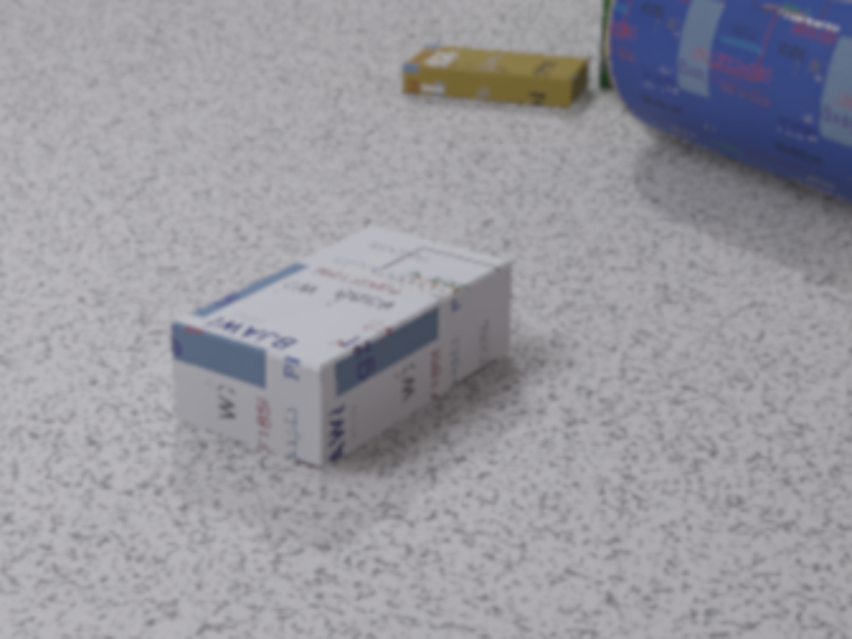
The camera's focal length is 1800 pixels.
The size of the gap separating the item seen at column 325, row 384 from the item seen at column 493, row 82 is 18.7 cm.
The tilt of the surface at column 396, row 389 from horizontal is 90 deg.
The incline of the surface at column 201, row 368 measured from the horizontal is 90 deg.
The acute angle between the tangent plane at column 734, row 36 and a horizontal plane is 74 deg.
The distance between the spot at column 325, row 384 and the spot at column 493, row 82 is 27.0 cm.
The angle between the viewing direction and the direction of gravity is 67 deg.
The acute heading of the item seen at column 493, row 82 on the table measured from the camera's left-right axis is 17 deg.
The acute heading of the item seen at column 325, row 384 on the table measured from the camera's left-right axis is 55 deg.
